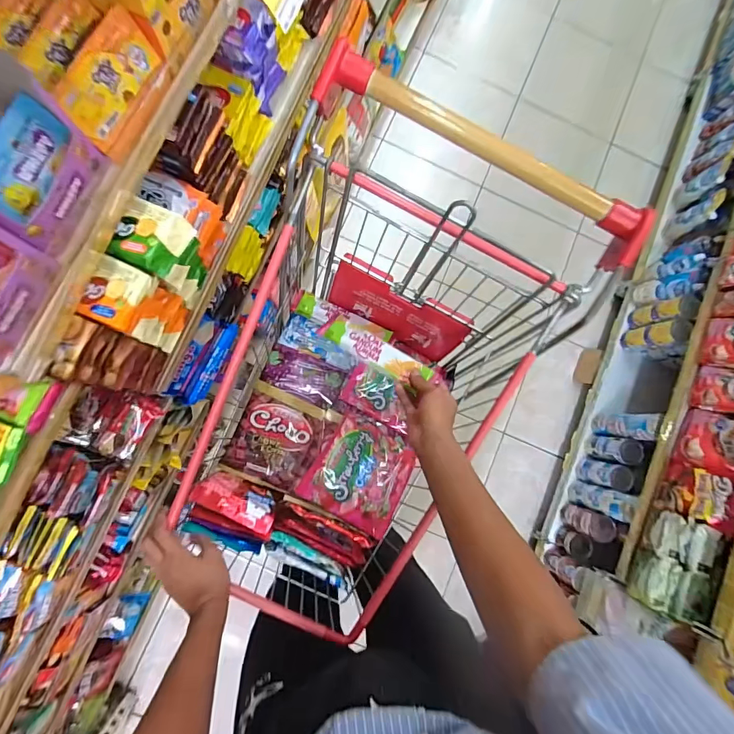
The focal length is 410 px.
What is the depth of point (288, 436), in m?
0.731
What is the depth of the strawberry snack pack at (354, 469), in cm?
72.9
